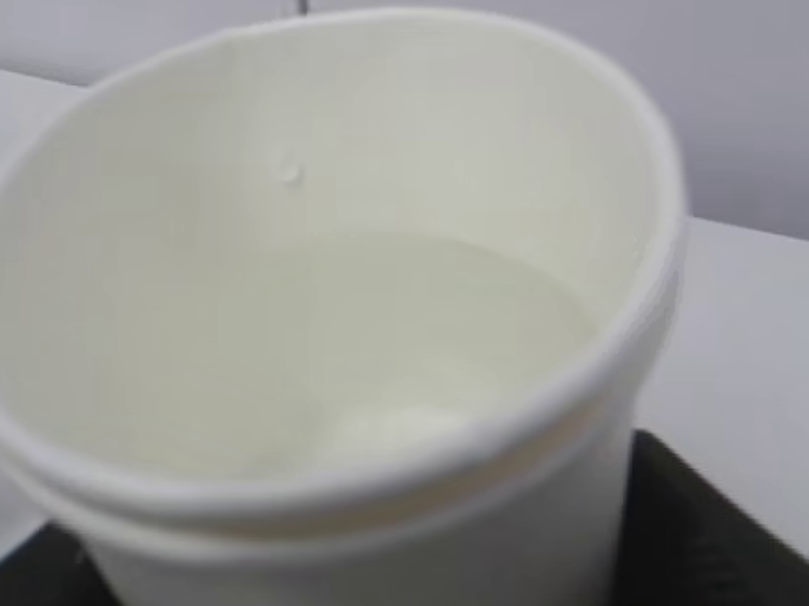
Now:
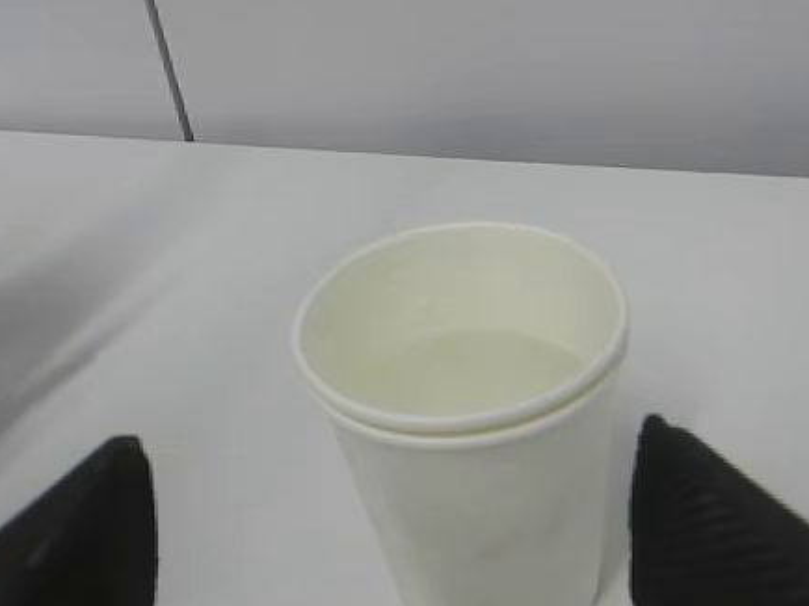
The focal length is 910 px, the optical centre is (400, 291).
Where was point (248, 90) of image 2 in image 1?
hidden
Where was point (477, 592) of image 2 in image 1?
out of view
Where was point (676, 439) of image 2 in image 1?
on the gripper
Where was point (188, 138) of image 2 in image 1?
hidden
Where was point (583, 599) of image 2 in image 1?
out of view
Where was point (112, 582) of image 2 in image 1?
on the gripper
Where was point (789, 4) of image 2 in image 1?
out of view
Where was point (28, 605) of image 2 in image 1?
on the gripper
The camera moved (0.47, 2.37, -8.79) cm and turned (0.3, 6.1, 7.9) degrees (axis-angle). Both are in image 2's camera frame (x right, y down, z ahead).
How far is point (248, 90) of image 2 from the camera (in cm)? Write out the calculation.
Same point in image 1: hidden, so can't triangulate
Depth by eye ~ 54.1 cm
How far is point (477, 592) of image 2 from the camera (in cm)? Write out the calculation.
Same point in image 1: out of view, so can't triangulate
Depth by eye ~ 21.2 cm
